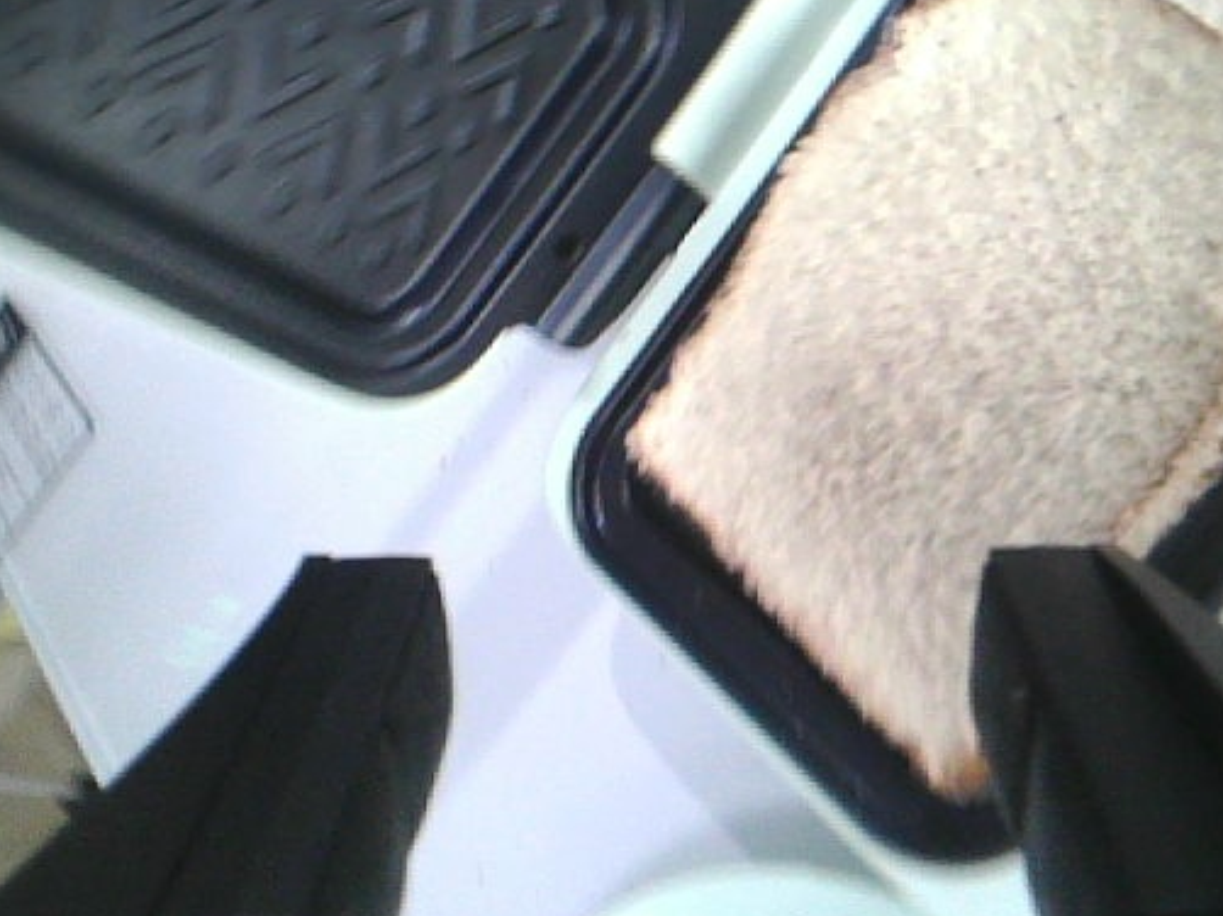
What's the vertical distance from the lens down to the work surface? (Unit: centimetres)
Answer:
27.0 cm
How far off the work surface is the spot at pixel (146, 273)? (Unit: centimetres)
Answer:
14.2 cm
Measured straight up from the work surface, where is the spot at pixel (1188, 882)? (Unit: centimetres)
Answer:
18.4 cm
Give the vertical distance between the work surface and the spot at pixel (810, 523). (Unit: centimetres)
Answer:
5.9 cm
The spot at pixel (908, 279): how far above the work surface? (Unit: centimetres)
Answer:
6.2 cm
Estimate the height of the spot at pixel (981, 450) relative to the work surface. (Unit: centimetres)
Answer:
5.9 cm
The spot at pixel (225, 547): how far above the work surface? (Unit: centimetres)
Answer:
0.0 cm
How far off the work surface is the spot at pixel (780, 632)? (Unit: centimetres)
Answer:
5.9 cm
